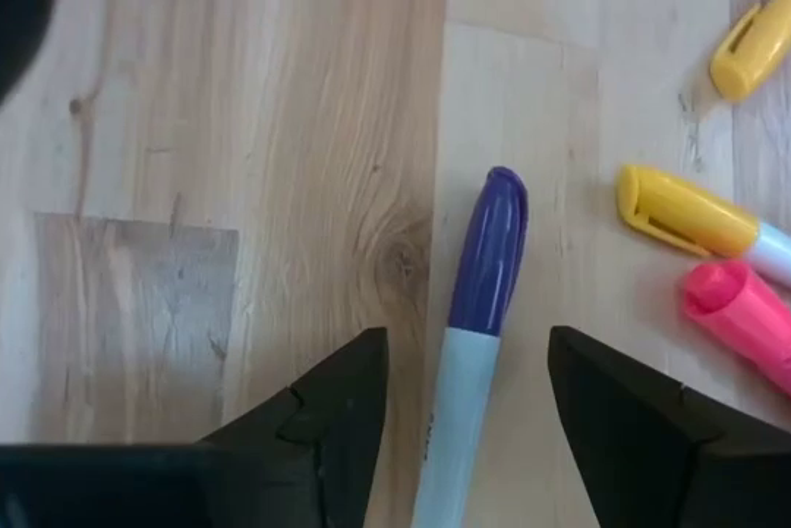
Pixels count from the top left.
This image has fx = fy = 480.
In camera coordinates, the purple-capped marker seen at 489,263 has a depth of 4.1 inches.
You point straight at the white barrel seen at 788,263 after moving 3.3 inches to the right and 0.6 inches up.
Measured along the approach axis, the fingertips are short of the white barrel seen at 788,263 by 0.8 inches.
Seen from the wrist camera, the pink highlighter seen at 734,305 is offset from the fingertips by 2.5 inches to the right.
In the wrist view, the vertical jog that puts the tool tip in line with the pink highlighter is 0.3 inches up.
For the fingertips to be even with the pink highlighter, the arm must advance 0.3 inches.
